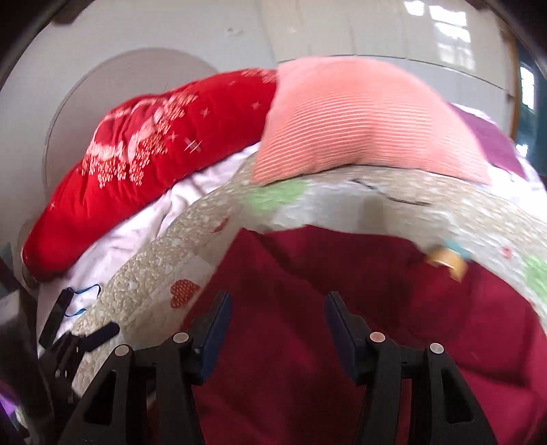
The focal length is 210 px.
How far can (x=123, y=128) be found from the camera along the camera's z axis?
339 mm

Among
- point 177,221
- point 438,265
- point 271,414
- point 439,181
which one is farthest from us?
point 177,221

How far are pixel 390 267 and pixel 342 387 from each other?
0.368 feet

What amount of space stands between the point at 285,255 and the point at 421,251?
0.494 ft

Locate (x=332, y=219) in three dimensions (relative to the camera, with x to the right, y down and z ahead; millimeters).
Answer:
(70, -28, 246)

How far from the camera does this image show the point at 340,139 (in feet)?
0.799

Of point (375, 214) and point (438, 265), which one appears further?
point (375, 214)

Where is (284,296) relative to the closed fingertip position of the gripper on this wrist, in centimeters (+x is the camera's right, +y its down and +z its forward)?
(0.8, 1.2, 5.8)

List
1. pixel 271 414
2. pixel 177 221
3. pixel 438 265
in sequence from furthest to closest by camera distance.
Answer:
pixel 177 221 > pixel 438 265 > pixel 271 414

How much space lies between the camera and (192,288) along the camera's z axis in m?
0.238

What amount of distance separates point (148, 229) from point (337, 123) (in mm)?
363

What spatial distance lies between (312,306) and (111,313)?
279 mm

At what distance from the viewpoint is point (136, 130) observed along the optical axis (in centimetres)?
33.3

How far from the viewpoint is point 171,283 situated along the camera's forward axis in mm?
250

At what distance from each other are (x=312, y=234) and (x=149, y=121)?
421mm

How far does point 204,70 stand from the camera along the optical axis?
1080 mm

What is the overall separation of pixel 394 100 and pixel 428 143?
76mm

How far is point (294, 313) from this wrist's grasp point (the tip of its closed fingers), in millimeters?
54

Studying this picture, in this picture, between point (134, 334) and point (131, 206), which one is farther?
point (131, 206)

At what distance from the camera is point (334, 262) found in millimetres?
197

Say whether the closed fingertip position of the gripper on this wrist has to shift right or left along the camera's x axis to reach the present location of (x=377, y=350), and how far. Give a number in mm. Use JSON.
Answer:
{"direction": "right", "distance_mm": 37}

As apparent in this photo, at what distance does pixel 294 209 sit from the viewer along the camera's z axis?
274mm

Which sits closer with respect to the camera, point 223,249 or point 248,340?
point 248,340

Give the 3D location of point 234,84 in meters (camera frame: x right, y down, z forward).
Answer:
(-0.099, -0.392, 0.409)

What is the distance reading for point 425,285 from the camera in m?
0.146

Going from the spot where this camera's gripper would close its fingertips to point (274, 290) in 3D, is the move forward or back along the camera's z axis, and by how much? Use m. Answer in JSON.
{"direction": "forward", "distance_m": 0.064}

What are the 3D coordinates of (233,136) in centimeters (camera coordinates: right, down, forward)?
(-9.1, -23.7, 42.2)
